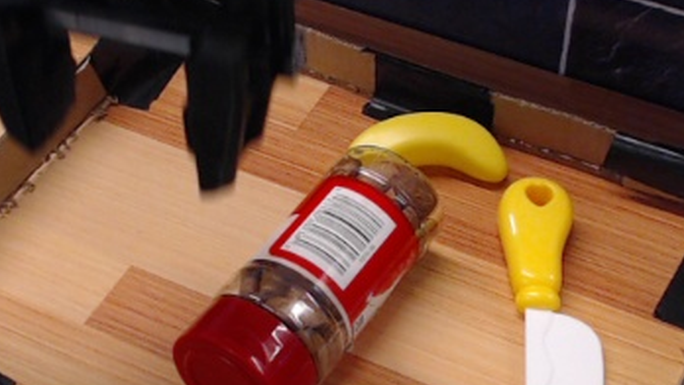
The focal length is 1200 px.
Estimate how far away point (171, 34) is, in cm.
30.0
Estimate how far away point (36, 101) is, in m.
0.33
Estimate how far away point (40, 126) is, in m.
0.33
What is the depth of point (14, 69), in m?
0.32
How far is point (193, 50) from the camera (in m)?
0.29
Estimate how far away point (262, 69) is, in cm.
29.8
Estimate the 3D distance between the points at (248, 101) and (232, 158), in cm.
1.9
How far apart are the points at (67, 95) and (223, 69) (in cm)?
7.6
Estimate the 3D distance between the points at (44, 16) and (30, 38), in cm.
1.1
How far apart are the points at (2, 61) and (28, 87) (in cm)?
1.3
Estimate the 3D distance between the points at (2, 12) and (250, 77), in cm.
6.6
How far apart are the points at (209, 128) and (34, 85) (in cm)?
5.6
